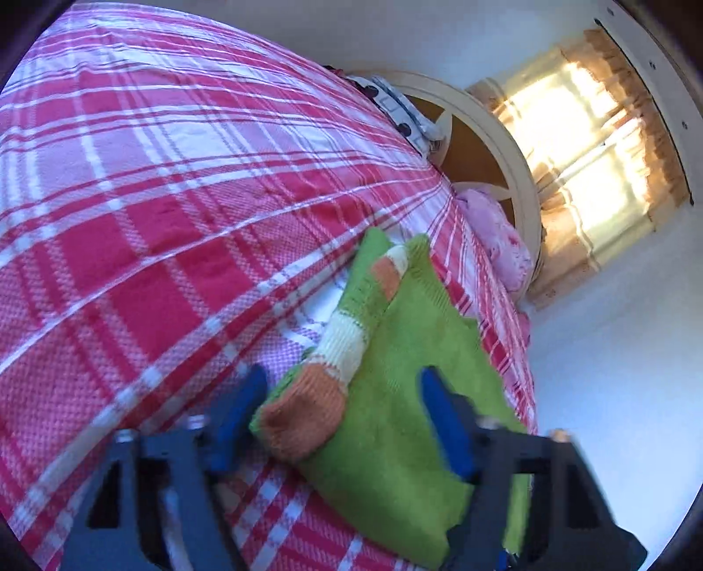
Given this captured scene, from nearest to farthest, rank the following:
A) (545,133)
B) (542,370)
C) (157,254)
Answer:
(157,254)
(545,133)
(542,370)

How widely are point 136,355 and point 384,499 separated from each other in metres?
0.119

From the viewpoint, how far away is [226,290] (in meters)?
0.116

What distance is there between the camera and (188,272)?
0.338 ft

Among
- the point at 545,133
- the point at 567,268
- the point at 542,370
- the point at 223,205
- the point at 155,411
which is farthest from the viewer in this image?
the point at 542,370

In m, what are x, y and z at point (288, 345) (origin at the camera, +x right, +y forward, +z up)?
(-0.028, 0.133, -0.024)

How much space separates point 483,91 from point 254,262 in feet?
5.974

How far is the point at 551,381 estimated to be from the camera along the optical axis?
1512mm

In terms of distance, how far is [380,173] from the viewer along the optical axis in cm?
38.3

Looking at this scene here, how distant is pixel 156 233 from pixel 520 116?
6.179ft

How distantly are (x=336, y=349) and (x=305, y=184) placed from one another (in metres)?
0.152

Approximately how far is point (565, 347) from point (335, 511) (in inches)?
92.78

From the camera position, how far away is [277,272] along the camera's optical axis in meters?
0.146

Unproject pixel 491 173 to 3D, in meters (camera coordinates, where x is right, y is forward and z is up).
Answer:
(0.897, 1.310, 0.759)

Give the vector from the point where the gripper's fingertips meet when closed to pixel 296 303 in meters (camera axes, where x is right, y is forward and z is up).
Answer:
(-0.026, 0.019, 0.033)

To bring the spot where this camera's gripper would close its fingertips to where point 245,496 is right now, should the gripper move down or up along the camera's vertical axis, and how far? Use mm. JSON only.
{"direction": "down", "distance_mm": 39}

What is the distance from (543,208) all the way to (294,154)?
1.772 meters

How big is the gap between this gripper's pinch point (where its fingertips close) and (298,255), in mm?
77

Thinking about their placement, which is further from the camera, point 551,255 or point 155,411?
point 551,255

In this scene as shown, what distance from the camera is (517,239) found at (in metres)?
1.188

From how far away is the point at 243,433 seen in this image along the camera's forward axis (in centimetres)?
7.8

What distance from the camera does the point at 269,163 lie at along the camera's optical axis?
18.5 centimetres

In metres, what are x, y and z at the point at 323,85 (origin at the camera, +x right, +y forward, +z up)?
(-0.052, 0.535, 0.559)

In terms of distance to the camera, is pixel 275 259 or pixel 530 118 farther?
pixel 530 118

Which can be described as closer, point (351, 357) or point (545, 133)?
point (351, 357)

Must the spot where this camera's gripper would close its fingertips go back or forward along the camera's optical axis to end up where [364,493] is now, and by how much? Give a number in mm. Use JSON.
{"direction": "back", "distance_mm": 36}

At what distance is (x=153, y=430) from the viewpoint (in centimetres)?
6.8
